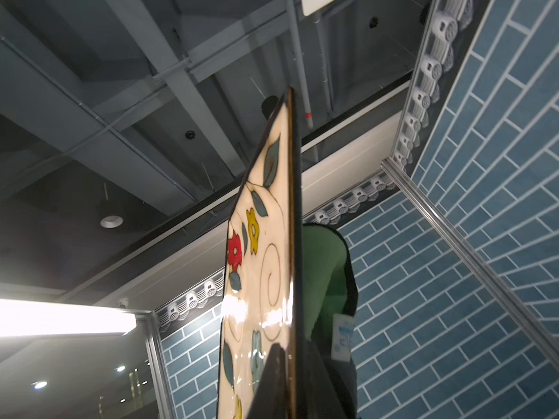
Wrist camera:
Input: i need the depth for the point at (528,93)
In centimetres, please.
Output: 37.5
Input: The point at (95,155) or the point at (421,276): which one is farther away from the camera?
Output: point at (95,155)
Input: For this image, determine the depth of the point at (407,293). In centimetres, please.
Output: 67.6
